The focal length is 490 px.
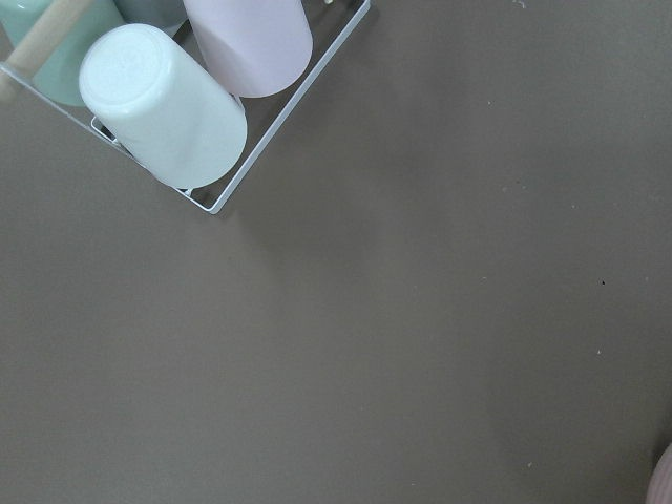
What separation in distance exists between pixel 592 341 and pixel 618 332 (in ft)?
0.07

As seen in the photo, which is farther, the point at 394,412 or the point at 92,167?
the point at 92,167

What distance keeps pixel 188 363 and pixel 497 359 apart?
246 mm

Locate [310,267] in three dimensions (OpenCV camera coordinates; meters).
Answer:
(-0.021, 0.010, 0.398)

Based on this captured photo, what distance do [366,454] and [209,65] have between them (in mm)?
303

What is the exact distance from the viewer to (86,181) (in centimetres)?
41.7

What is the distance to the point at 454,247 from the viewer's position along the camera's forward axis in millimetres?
393

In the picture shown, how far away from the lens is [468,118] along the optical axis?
15.89 inches

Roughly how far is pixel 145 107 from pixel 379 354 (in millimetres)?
245

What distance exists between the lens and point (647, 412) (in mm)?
371

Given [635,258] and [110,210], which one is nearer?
[635,258]

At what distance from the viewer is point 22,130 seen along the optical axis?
1.395ft

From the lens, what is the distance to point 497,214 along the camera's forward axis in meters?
0.39

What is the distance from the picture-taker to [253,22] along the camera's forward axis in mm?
277

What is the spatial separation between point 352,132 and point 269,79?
0.11m

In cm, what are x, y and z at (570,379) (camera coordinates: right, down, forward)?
(18.1, 9.6, 37.7)

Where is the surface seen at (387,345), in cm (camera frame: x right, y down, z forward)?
(4.1, 7.2, 38.8)

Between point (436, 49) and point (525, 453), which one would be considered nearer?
point (525, 453)

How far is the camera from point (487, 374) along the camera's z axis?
0.38 meters

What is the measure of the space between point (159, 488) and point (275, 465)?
0.10 meters

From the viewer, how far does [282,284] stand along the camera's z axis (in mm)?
398
